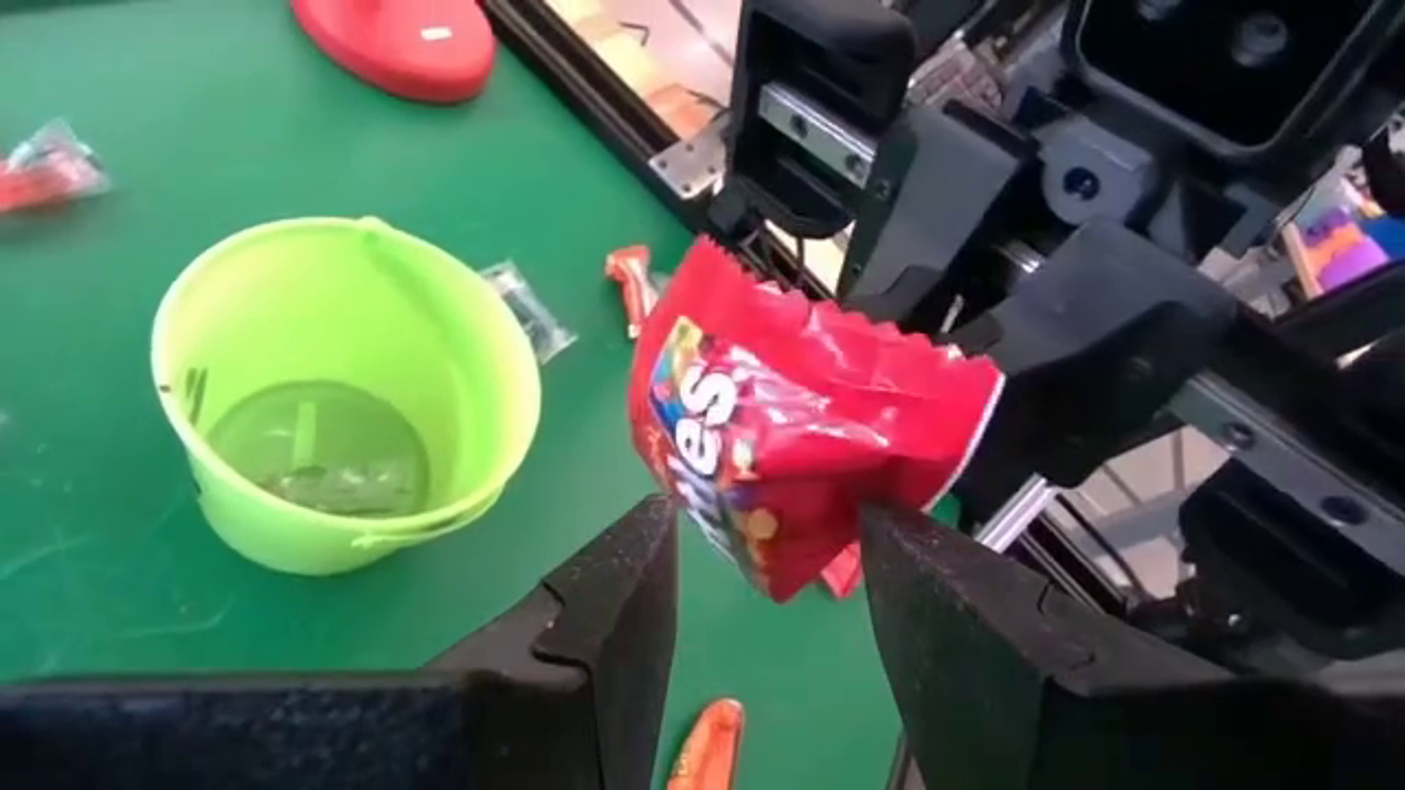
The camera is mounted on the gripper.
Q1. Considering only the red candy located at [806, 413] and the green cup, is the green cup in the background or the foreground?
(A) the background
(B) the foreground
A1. (A)

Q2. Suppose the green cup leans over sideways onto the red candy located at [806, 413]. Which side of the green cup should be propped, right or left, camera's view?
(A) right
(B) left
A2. (A)

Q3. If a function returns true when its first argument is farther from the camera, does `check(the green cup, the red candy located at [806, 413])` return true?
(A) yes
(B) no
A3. (A)

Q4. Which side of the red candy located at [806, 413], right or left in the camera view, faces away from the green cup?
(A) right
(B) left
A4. (A)

